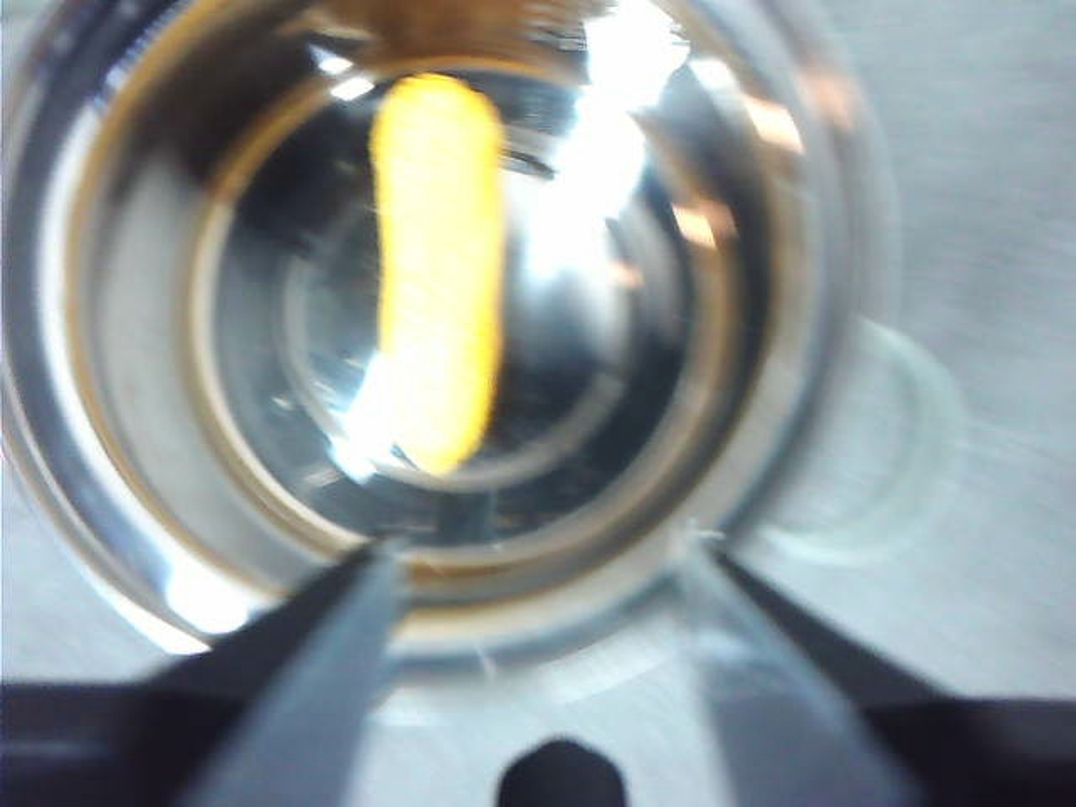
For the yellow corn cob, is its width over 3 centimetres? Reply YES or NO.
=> YES
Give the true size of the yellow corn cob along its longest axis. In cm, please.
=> 13.9
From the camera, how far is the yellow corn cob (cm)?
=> 26.1
